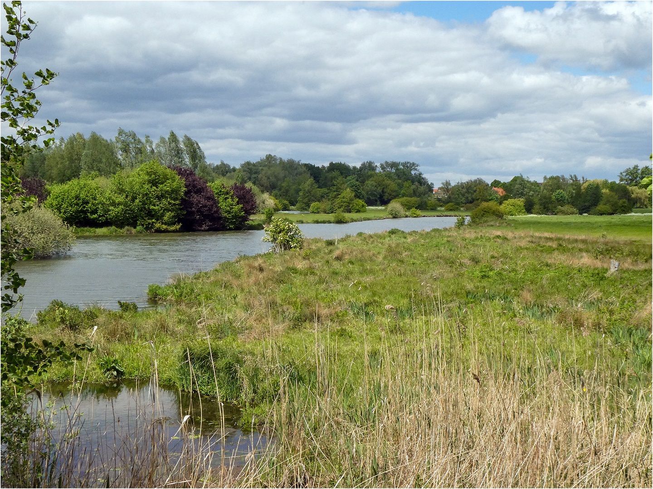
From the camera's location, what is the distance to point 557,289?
13.1 metres

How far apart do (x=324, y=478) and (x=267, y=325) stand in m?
6.17

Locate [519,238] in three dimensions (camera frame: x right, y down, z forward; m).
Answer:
(10.76, -0.32, 28.56)

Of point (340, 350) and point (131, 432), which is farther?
point (340, 350)

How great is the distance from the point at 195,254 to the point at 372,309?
21.1m

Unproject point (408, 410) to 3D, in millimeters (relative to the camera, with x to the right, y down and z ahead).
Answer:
(699, 1422, 4371)

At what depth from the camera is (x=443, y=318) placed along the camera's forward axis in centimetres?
539

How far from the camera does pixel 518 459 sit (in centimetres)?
368

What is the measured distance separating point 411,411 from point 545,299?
27.3 ft

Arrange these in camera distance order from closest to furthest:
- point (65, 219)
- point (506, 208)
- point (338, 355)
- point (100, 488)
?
point (100, 488)
point (338, 355)
point (65, 219)
point (506, 208)

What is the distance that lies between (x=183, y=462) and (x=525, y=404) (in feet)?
9.54

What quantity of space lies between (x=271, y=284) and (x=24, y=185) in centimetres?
3938

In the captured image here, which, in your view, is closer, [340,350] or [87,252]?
[340,350]

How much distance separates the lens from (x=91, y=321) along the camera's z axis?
418 inches

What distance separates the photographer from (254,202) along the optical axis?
63.2m

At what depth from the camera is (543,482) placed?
3.50m

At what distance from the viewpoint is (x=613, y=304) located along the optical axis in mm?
10977

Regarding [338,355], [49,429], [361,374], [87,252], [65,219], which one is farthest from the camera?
[65,219]

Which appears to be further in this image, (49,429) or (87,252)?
(87,252)

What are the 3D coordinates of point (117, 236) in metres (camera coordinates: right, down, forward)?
(-18.23, -0.69, 44.72)

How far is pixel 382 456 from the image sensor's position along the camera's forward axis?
12.9ft

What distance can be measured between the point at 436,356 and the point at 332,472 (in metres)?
2.23

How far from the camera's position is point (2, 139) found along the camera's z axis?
3014 mm
